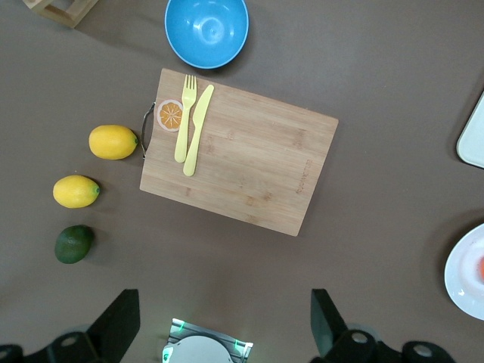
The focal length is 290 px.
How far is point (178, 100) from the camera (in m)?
0.53
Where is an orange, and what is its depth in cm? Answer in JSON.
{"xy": [170, 109], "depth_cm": 53.5}
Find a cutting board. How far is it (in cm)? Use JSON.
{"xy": [265, 147], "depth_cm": 54.2}
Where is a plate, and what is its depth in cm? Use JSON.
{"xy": [464, 283], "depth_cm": 58.1}
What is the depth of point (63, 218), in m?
0.63
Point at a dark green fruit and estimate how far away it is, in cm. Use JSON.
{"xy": [74, 240], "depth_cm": 58.2}
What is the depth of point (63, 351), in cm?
9.8
